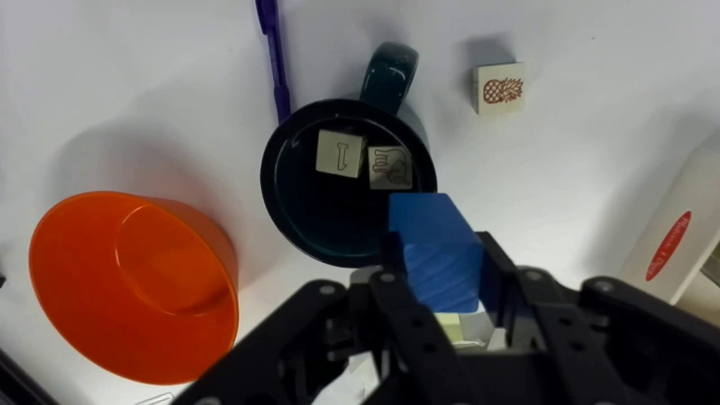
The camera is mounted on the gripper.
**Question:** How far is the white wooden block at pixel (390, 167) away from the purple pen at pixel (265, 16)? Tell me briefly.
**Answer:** Straight line: 14.1 cm.

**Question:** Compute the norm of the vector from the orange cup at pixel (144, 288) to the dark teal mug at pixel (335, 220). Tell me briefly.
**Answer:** About 23.5 cm, straight-line.

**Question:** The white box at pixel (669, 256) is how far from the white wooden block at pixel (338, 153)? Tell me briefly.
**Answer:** Looks like 23.7 cm.

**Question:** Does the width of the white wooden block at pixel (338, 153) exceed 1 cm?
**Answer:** yes

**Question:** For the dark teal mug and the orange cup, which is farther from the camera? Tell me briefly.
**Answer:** My answer is the orange cup.

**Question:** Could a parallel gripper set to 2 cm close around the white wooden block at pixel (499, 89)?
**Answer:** no

